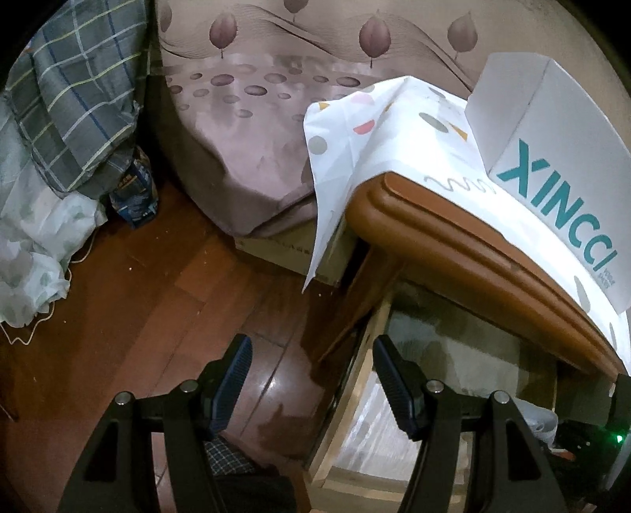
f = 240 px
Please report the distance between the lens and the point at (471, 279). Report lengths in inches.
4.2
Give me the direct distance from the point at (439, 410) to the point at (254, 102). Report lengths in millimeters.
520
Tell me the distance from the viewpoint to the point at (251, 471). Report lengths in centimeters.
32.7
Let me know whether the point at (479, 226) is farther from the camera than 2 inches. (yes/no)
yes
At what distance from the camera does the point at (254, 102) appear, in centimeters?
38.2
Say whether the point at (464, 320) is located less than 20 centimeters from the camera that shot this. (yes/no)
no
